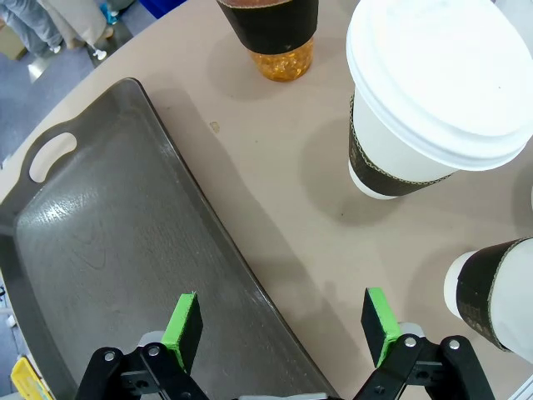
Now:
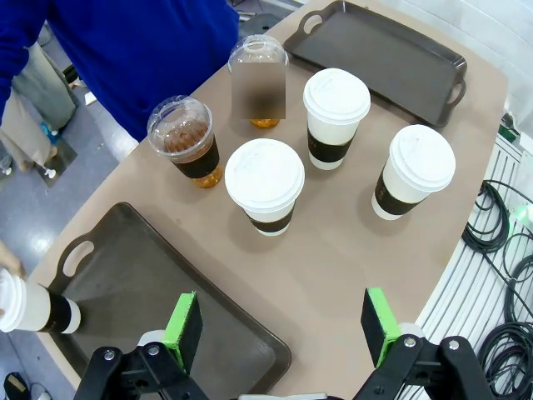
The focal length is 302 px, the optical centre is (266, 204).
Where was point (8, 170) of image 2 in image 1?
[57, 48]
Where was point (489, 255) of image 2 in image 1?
out of view
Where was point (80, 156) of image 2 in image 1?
[136, 40]
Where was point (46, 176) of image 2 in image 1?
[94, 57]
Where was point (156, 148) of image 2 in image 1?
out of view
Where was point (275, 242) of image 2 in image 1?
[379, 210]
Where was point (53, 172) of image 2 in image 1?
[104, 53]
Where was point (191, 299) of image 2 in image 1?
on the gripper
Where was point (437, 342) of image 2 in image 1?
[502, 397]
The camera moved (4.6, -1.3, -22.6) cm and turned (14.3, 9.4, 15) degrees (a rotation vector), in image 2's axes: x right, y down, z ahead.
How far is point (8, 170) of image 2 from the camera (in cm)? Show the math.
In image 1: (57, 48)
Lens distortion: too large to triangulate
Depth by eye ≈ 162.8 cm
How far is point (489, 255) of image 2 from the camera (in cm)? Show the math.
In image 1: out of view, so can't triangulate
Depth by eye ≈ 56.1 cm
